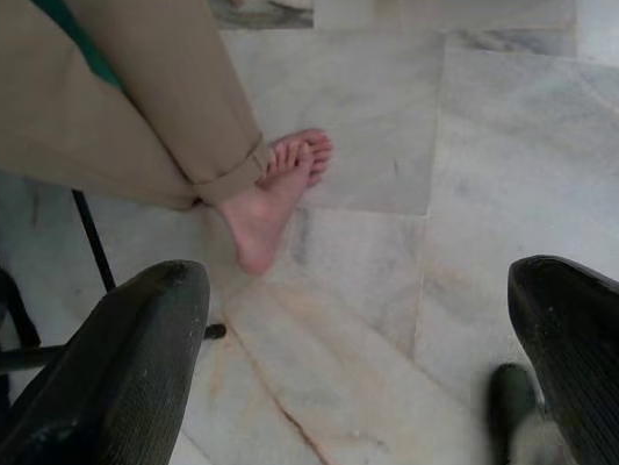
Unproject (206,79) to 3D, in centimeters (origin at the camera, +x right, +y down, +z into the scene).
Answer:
(-10.3, -15.3, 47.5)

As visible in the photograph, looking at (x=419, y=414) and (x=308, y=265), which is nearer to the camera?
(x=419, y=414)

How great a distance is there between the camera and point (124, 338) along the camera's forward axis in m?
0.067

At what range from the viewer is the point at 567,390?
7.8 centimetres

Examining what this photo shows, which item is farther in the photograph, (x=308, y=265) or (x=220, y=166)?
(x=308, y=265)

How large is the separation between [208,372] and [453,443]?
1.217ft

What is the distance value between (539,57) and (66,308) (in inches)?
35.11

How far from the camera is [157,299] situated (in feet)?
0.253

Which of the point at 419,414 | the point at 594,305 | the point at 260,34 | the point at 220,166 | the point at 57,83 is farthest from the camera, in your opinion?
the point at 260,34

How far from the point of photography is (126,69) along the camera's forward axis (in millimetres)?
444

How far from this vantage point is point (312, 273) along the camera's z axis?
0.725 m

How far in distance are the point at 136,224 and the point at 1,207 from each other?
11.67 inches

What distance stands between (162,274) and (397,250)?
25.03 inches

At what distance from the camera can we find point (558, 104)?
2.282 feet

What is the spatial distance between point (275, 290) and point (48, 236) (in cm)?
46.1

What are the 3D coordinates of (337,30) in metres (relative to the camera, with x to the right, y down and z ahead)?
(0.049, -0.352, 0.823)

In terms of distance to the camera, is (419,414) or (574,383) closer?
(574,383)

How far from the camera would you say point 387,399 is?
655 mm

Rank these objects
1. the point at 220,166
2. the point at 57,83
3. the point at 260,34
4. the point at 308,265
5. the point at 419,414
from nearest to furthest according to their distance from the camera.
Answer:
the point at 57,83
the point at 220,166
the point at 419,414
the point at 308,265
the point at 260,34

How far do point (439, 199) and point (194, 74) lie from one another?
1.329 ft

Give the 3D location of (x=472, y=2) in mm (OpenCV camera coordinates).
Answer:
(270, -381, 773)

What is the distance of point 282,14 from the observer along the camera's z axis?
0.857m

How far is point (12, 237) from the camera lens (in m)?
0.896
